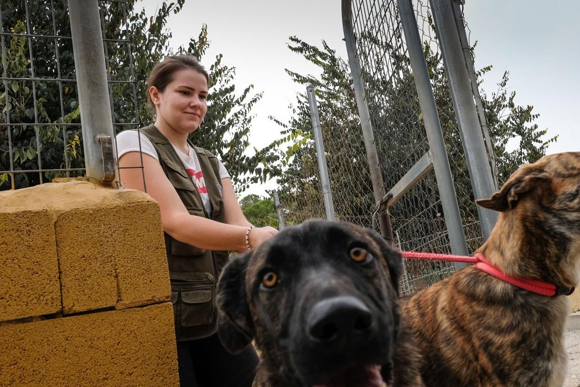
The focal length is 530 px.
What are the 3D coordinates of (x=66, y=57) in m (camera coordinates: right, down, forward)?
(-1.49, -0.92, 3.73)

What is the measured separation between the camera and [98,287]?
7.73ft

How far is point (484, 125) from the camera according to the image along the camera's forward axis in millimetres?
3074

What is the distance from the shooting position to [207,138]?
979 centimetres

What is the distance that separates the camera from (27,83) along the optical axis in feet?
9.57

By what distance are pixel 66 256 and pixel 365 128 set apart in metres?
2.95

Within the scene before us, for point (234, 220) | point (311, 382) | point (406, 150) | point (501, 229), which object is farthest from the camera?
point (406, 150)

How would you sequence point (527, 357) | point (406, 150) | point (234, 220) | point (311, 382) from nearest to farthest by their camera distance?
point (311, 382) < point (527, 357) < point (234, 220) < point (406, 150)

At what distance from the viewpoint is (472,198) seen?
366cm

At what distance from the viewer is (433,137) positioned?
312 cm

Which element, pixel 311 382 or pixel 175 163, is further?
pixel 175 163

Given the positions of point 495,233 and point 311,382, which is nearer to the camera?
point 311,382

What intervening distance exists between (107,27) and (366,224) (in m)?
2.83

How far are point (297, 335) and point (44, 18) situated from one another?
2.62 m

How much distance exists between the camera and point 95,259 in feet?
7.79

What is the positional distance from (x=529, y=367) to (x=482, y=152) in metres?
1.24

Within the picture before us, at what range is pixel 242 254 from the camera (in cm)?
206

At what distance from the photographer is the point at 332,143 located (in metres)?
6.19

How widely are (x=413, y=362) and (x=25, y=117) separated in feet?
7.89

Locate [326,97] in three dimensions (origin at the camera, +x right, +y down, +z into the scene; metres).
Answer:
(0.42, -1.09, 5.92)

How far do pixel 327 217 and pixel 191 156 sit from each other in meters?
3.23

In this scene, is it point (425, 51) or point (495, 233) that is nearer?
point (495, 233)

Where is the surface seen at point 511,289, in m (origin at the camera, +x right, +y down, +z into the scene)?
(0.98, 0.43, 2.25)
